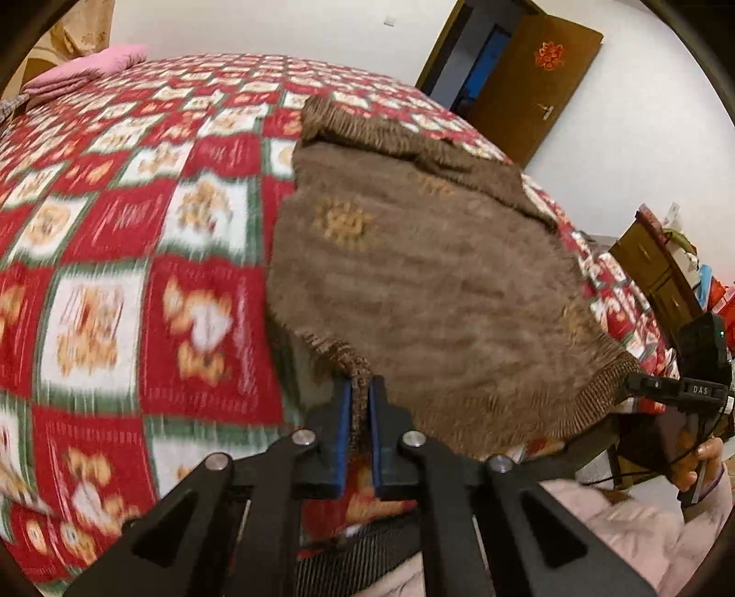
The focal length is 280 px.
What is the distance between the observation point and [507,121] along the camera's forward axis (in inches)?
74.69

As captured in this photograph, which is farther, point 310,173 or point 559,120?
point 559,120

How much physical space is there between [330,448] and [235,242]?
0.15 metres

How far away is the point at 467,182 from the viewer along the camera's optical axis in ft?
1.12

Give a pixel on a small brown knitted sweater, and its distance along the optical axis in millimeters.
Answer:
(414, 285), 200 millimeters

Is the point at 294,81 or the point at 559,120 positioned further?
the point at 559,120

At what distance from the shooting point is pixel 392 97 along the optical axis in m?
0.65

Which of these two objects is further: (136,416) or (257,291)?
(257,291)

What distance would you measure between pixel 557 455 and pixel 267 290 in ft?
0.99

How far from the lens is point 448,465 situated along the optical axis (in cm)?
6.4

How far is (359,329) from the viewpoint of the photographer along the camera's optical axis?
0.556 feet

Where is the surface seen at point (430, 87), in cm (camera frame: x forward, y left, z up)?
(301.4, -104.5, 326.7)

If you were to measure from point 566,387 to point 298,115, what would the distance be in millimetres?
485

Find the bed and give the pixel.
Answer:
(115, 285)

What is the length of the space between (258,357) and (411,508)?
13.9cm

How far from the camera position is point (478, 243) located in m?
0.26

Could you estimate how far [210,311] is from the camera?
0.14 m

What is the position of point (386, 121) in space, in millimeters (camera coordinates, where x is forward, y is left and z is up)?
(411, -48, 337)

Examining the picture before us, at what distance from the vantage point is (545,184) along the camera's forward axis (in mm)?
1805
